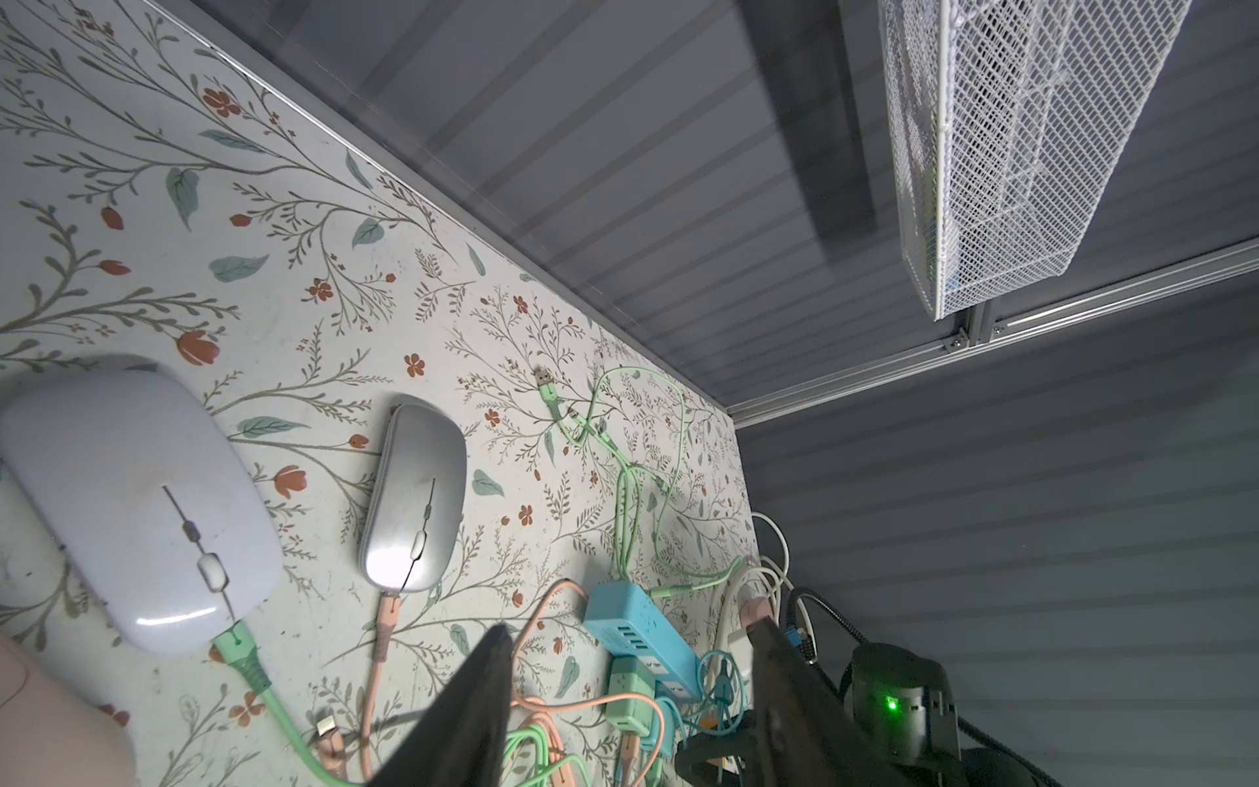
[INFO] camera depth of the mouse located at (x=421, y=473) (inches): 10.7
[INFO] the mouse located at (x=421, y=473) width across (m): 0.053
